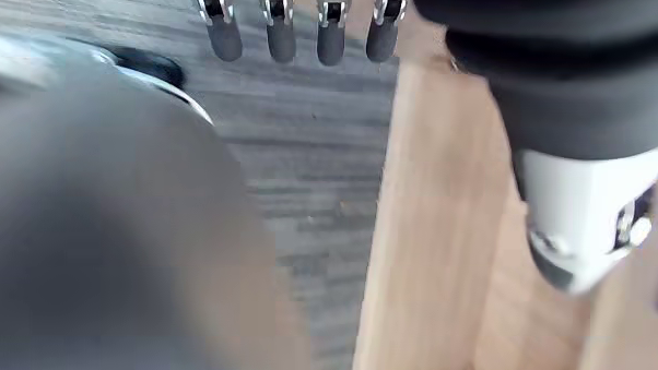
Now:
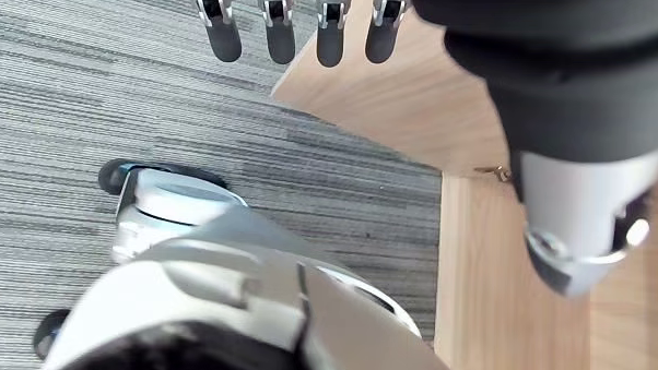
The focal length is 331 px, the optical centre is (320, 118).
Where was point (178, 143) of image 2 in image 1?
[122, 23]
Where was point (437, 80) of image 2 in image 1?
out of view
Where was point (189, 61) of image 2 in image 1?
out of view
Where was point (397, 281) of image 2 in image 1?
[349, 155]
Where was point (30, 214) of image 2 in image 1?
out of view
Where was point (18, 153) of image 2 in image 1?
out of view
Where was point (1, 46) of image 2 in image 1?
out of view
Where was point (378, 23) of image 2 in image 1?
on the gripper
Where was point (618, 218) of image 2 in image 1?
on the gripper
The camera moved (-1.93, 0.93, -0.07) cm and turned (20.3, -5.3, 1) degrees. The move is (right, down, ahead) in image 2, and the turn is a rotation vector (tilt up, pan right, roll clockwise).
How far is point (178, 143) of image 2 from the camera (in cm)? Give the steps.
Match in image 1: (122, 23)
Lens distortion: small
With the camera's turn undone = (122, 23) rotated by (-20.3, 5.3, -1) degrees = (167, 147)
Disparity in x = 167 - 178 = -11 px
Pixels from centre = 167 - 320 = -153 px
Depth = (focal length * move right - pixels from centre * move ahead) / disparity = (331 * (-1.93) - (-153) * (-0.07)) / (-11) = (-638.83 - 10.71) / (-11) = -649.54 / (-11) = 59.0 cm
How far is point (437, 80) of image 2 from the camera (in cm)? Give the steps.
Match in image 1: out of view, so can't triangulate
Depth ~ 36.2 cm
